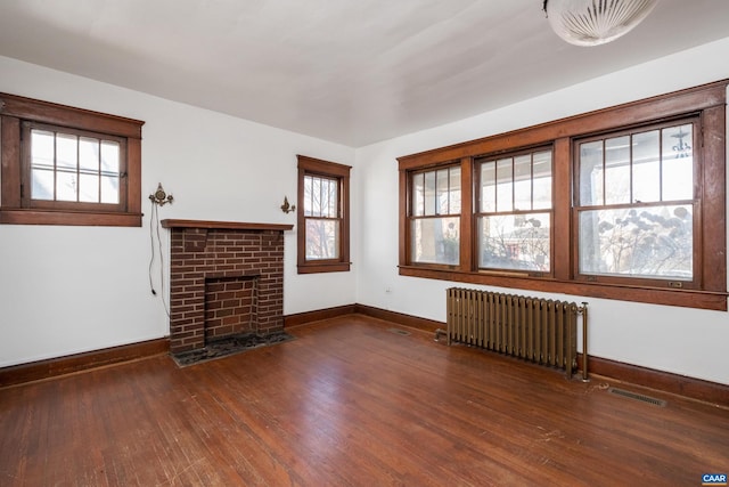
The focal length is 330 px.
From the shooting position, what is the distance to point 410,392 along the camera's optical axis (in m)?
2.88

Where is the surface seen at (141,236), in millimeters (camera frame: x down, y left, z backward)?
(-76, 2476, -3666)

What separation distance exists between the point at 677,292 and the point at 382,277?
11.6ft

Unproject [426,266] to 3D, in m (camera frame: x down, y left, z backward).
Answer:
(0.34, -0.92, -4.89)

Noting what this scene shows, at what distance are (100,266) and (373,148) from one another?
4051 millimetres

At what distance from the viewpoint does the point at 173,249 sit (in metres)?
3.82

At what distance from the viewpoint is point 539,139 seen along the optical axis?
11.9 ft

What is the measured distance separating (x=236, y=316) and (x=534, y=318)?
3.68 m

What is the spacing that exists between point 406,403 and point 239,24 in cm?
320

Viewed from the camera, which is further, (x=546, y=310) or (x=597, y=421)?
(x=546, y=310)

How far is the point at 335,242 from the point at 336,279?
0.65m

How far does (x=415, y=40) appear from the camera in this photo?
2.63 meters

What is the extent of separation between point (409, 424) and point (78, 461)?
209cm

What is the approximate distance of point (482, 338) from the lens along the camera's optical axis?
12.8 ft

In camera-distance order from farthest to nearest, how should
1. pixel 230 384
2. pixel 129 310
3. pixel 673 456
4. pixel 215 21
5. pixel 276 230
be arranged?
1. pixel 276 230
2. pixel 129 310
3. pixel 230 384
4. pixel 215 21
5. pixel 673 456

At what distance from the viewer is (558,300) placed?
11.3 ft

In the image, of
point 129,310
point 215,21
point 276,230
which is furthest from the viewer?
point 276,230

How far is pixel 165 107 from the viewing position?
150 inches

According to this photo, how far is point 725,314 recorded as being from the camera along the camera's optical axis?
2641 millimetres

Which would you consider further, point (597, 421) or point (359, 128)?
point (359, 128)

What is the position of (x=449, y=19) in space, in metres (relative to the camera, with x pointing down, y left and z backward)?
(-1.61, -0.61, -2.38)

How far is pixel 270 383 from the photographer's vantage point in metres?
3.05
